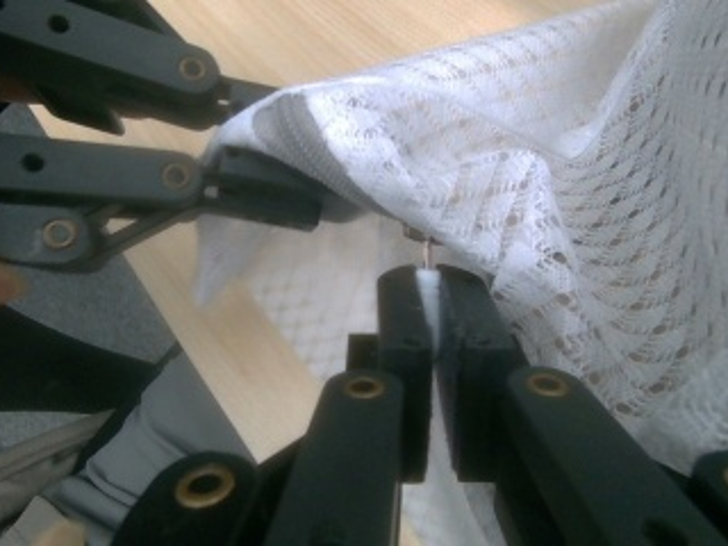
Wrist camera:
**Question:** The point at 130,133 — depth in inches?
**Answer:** 9.6 inches.

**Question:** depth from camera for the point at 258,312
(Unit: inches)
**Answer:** 7.8 inches.

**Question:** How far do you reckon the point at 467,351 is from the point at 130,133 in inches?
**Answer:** 9.1 inches.

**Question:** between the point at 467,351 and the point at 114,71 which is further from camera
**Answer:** The point at 114,71.

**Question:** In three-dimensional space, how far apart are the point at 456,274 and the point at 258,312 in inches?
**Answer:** 4.9 inches.

